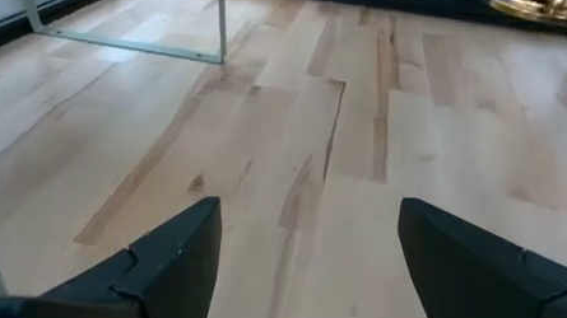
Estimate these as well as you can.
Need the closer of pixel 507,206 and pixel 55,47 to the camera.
Closer: pixel 507,206
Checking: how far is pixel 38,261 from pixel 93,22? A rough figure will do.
I'd say 37 centimeters.
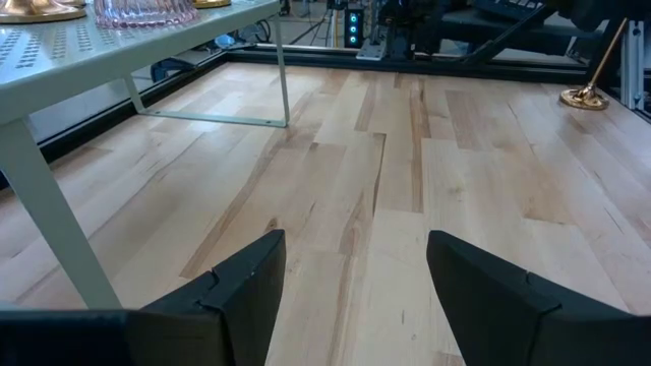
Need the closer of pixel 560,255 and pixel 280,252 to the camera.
Closer: pixel 280,252
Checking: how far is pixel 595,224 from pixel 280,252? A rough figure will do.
I'd say 32 centimeters.
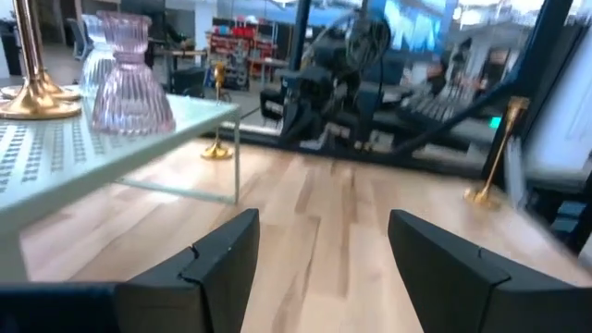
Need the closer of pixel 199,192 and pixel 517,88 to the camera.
Closer: pixel 199,192
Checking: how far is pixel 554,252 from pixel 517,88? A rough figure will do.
I'd say 34 centimeters.
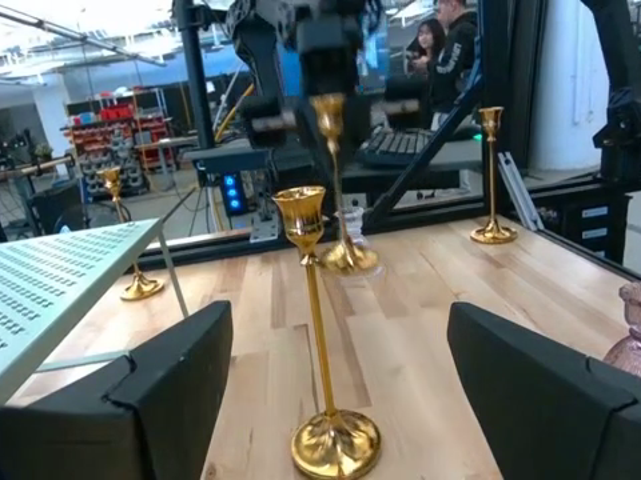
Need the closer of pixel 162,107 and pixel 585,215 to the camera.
Closer: pixel 585,215
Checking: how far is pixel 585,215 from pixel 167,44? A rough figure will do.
I'd say 369 centimeters.
